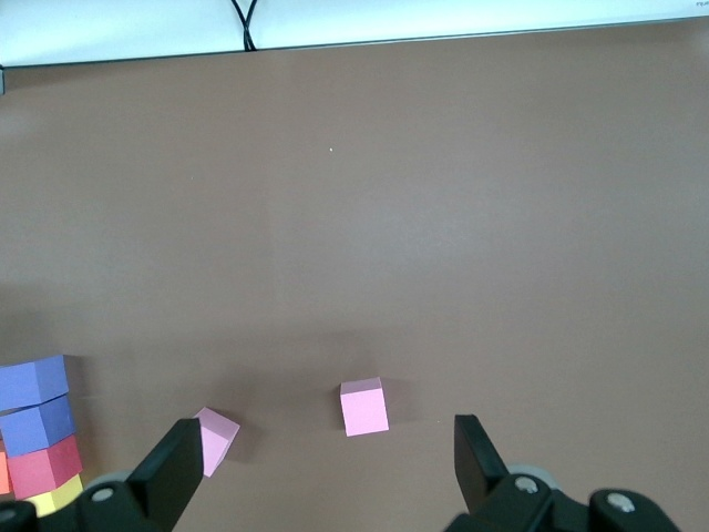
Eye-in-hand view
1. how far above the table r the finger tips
49.9 centimetres
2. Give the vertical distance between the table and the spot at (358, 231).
0.0 centimetres
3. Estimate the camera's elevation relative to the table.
66.3 centimetres
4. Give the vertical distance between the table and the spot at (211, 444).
6.0 centimetres
